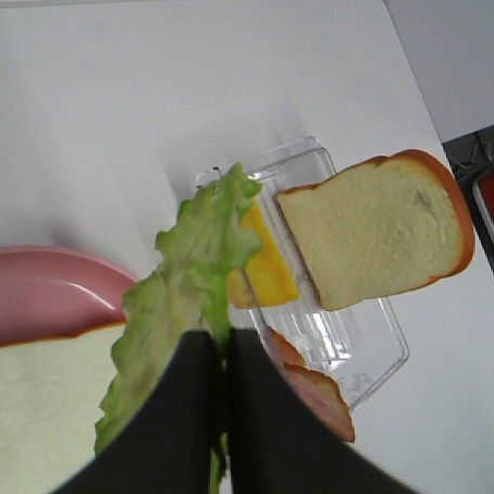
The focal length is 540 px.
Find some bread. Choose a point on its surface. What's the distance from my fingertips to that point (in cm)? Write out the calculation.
Where the fingertips would meet: at (214, 368), depth ≈ 12.1 cm
Bread: at (384, 229), depth ≈ 39.4 cm
Forward = object depth - fingertip depth = 39.4 - 12.1 = 27.3 cm
Right of the fingertips ≈ 12.5 cm
Down from the fingertips ≈ -3.1 cm
Straight-line distance = sqrt(forward^2 + right^2 + down^2) = sqrt(27.3^2 + 12.5^2 + (-3.1)^2) = 30.2 cm
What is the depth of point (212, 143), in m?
0.43
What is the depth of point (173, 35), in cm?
43.2
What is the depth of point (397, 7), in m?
0.66
